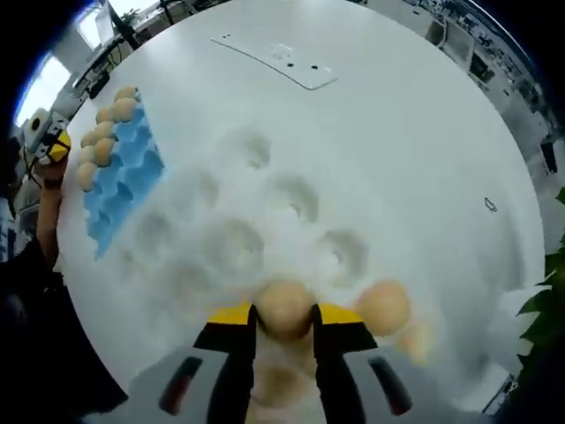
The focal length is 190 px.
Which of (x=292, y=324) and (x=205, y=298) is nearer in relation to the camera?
(x=292, y=324)

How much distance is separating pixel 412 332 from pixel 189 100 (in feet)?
1.16

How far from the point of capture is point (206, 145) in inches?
6.82

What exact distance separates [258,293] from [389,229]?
0.13 meters

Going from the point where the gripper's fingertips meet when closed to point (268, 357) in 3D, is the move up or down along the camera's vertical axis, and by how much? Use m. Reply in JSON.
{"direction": "down", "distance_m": 0.047}

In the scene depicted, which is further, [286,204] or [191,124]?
[191,124]

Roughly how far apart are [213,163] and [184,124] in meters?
0.10

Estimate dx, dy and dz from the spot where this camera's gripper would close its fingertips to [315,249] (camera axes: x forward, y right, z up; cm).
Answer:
(0.1, 1.0, 3.3)

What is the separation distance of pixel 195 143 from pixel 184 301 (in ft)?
0.52

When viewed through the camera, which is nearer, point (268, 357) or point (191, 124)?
point (268, 357)

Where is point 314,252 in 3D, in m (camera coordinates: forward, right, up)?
(0.128, 0.021, -0.024)

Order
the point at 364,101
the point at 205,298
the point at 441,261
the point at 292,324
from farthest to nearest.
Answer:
the point at 364,101
the point at 441,261
the point at 205,298
the point at 292,324

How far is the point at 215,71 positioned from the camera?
19.8 centimetres

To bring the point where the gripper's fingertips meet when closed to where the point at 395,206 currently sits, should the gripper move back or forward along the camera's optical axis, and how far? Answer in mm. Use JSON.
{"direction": "forward", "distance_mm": 29}

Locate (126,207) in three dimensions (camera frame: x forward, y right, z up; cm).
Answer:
(13.7, -16.0, 1.1)

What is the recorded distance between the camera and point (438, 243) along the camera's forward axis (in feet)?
0.49

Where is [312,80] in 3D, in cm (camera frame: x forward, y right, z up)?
(18.7, 3.5, 17.4)

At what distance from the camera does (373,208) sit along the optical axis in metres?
0.16

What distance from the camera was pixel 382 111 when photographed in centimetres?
17.7

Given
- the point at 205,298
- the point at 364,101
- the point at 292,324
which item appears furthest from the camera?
the point at 364,101

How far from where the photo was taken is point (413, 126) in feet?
0.57

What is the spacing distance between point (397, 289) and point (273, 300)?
88mm

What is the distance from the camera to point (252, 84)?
0.617ft

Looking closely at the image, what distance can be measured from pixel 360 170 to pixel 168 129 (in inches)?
9.06

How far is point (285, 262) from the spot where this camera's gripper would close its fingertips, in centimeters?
2.7

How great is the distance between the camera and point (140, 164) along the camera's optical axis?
0.479 ft

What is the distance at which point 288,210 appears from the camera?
137 mm
